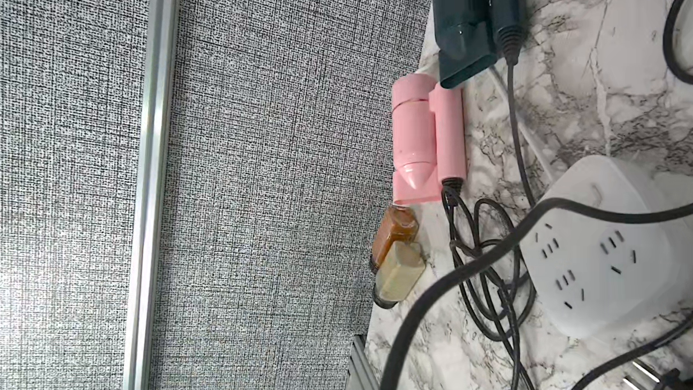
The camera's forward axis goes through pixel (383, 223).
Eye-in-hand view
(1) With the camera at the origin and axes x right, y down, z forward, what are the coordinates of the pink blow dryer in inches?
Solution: (2.7, -4.3, 18.9)
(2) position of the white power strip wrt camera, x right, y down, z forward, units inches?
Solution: (5.8, 1.4, 9.2)
